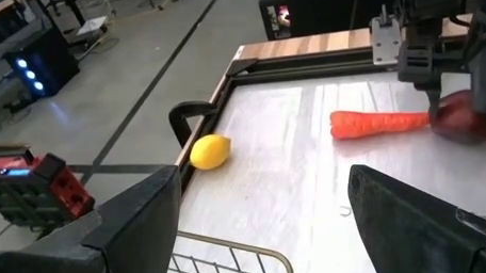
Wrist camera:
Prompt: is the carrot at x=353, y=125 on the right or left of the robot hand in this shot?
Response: right

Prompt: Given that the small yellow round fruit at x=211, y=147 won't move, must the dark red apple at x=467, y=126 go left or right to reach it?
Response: left

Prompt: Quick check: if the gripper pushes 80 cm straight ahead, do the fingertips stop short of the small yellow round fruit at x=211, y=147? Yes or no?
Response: no

